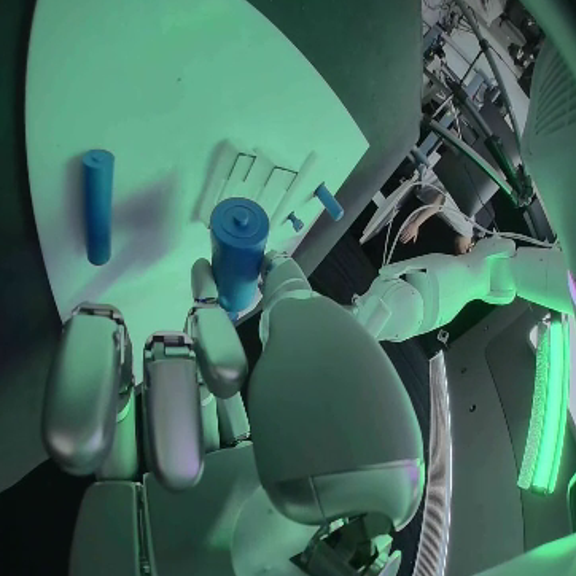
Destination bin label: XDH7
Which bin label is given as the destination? XDH7
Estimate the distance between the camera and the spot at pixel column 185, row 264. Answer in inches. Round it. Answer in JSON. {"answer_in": 7}
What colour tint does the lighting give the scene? A green tint
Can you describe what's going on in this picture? A robotic hand holds a blue cylinder above a pale table where other blue cylindrical pieces and a light-coloured slotted object sit, with another robot arm and cluttered equipment in the background.
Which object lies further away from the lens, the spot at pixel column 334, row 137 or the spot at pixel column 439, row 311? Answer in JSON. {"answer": "spot at pixel column 439, row 311"}
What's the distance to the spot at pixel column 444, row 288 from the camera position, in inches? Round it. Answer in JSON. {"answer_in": 13}
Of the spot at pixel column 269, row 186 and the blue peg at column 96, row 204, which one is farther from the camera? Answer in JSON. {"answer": "spot at pixel column 269, row 186"}
